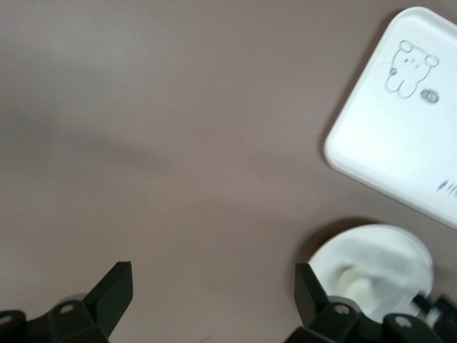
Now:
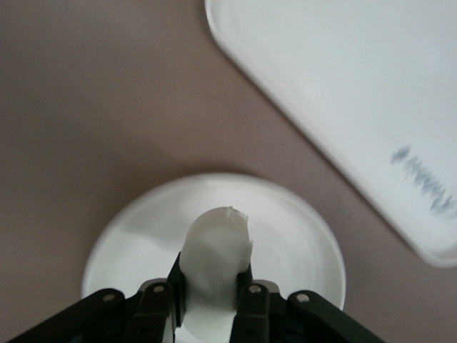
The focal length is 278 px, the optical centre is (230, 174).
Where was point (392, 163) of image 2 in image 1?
[434, 193]
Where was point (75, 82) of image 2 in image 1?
[270, 203]
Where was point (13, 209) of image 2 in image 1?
[251, 266]
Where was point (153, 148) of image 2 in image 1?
[310, 221]
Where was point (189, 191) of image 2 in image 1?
[334, 237]
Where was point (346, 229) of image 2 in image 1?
[417, 231]
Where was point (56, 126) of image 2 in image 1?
[264, 225]
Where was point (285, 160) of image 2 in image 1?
[376, 207]
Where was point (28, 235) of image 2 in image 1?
[260, 276]
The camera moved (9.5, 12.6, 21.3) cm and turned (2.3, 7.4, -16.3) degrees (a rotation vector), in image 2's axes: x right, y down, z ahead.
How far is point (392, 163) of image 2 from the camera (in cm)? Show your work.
Same point in image 1: (434, 193)
Lens distortion: small
Without the rotation = (434, 193) rotated by (-2.3, -7.4, 16.3) degrees = (371, 250)
Parallax in y = 250 - 163 = 87 px
Pixels from centre = 250 - 174 = 76 px
Depth = (focal length · move down - pixels from centre · move ahead) / parallax = (278 · 12.6 - 76 · 21.3) / 87 = (3502.8 - 1618.8) / 87 = 1884 / 87 = 21.7 cm
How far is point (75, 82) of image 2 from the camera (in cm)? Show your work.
Same point in image 1: (270, 203)
Lens distortion: small
Without the rotation = (270, 203) rotated by (-2.3, -7.4, 16.3) degrees = (223, 219)
Parallax in x = 223 - 75 = 148 px
Pixels from centre = 223 - 230 = -7 px
Depth = (focal length · move right - pixels from centre · move ahead) / parallax = (278 · 9.5 - (-7) · 21.3) / 148 = (2641 - (-149.1)) / 148 = 2790.1 / 148 = 18.9 cm
